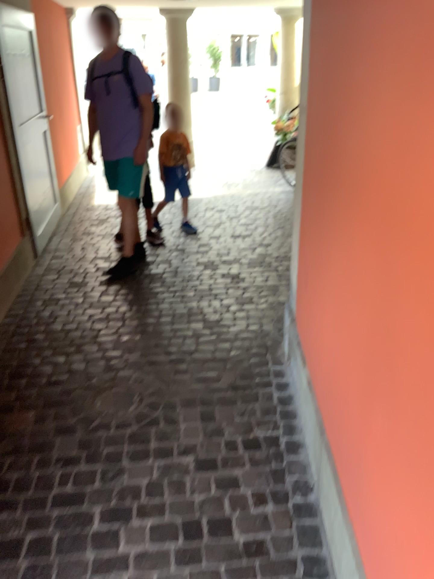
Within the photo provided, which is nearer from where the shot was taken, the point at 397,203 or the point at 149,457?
the point at 397,203

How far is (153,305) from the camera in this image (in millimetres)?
3236

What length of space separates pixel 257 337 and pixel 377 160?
6.12 feet

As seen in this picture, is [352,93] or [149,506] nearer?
[352,93]

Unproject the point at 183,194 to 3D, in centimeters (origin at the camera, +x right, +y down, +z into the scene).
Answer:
(-31, -83, 456)

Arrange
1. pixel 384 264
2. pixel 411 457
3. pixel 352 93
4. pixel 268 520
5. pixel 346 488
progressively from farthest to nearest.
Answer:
pixel 268 520 > pixel 346 488 > pixel 352 93 > pixel 384 264 > pixel 411 457

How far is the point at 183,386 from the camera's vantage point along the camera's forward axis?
239 centimetres

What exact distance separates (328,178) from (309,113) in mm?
375

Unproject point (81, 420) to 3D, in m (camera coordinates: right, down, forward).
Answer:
(-0.60, 0.61, 2.15)

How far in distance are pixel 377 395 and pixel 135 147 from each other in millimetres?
2741

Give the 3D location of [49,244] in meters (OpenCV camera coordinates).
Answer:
(-1.46, -0.34, 4.27)

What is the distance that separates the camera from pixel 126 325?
2973 millimetres

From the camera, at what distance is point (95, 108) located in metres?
3.36

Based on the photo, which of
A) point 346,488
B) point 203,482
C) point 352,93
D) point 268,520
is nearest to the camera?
point 352,93

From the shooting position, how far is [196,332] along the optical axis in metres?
2.89

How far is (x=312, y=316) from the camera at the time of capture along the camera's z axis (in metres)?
1.85

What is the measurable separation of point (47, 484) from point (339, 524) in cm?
107

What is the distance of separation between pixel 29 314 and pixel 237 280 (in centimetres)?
145

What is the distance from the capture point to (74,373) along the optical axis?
2494 millimetres

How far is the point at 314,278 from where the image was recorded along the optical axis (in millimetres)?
1805

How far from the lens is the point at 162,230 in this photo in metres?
4.69

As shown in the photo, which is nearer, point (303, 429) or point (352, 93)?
point (352, 93)

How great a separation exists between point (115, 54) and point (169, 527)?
2.88m
